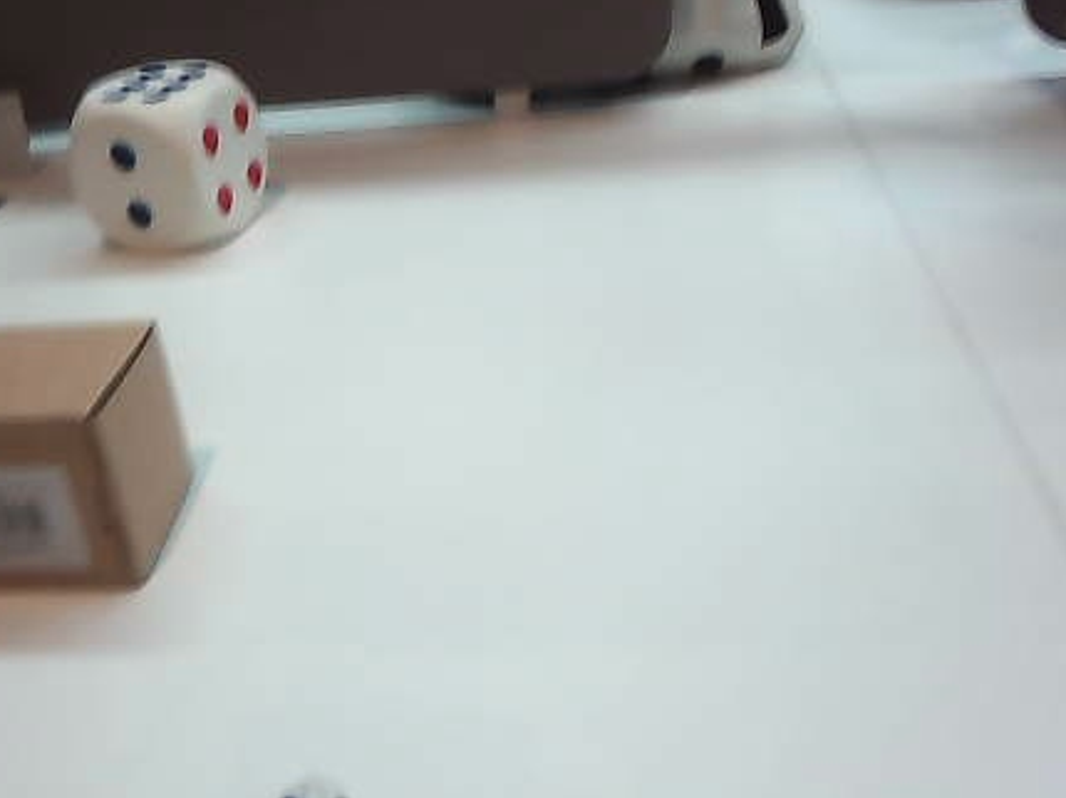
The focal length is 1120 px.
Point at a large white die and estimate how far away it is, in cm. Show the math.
Position in the image: (169, 167)
Edges: (70, 165), (265, 145)
Span in pixels = sqrt((265 - 70)^2 + (165 - 145)^2) = 196 px
Real span ≈ 10.6 cm
Distance from the camera = focal length * real span / span in pixels = 1120 * 10.6 / 196 = 60.6 cm
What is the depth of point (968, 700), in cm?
29.8
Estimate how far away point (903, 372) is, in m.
0.432
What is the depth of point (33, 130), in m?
0.785
